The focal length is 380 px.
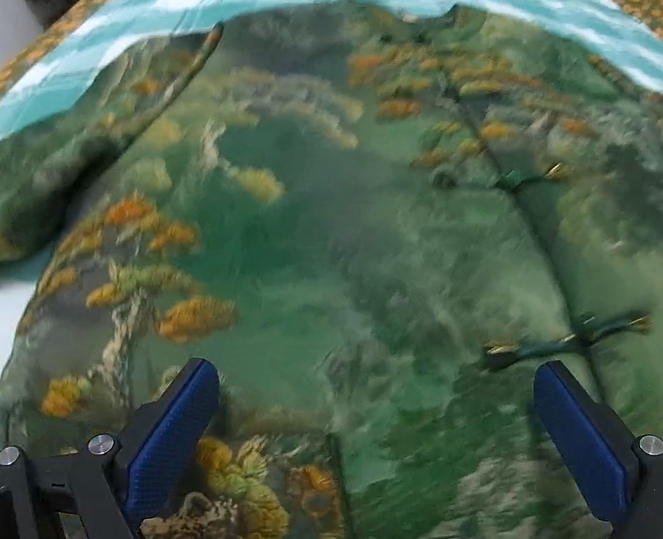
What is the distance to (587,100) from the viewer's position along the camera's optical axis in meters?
0.227

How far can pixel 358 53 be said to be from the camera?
0.247 metres

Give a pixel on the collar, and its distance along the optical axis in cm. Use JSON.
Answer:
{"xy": [427, 25], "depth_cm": 29.3}

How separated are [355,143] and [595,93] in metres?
0.228

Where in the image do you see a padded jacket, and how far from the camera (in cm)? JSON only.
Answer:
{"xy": [315, 229], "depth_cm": 15.0}

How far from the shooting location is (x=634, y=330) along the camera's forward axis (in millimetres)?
113

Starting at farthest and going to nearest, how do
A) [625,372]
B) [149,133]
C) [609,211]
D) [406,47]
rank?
[406,47], [149,133], [609,211], [625,372]

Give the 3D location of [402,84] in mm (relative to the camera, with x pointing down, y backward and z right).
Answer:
(-119, -223, 44)

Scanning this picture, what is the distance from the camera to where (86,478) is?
0.183 feet

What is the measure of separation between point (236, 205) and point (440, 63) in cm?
19.5

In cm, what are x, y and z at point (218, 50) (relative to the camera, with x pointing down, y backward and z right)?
(-16.3, -24.7, -9.0)

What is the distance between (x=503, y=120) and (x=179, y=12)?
0.415m

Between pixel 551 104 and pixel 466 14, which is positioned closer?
pixel 551 104

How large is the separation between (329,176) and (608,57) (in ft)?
1.718

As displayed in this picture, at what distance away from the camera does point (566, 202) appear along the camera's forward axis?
0.523 ft

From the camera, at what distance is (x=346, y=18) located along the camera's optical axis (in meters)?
0.280

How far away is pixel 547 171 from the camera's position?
174 mm

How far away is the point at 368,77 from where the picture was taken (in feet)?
0.745

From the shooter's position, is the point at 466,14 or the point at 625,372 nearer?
the point at 625,372
